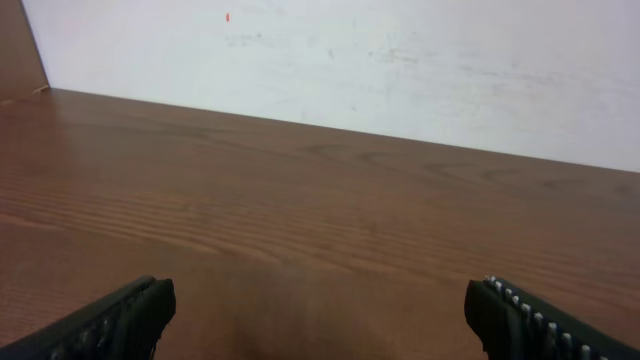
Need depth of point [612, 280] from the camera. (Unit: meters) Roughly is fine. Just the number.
0.36

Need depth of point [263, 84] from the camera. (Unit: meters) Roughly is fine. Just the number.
0.58

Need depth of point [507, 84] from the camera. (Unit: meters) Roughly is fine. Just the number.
0.55

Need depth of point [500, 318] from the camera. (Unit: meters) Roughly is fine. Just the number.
0.08

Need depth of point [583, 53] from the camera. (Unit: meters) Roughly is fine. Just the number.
0.52

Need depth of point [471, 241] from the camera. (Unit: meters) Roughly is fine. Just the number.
0.39

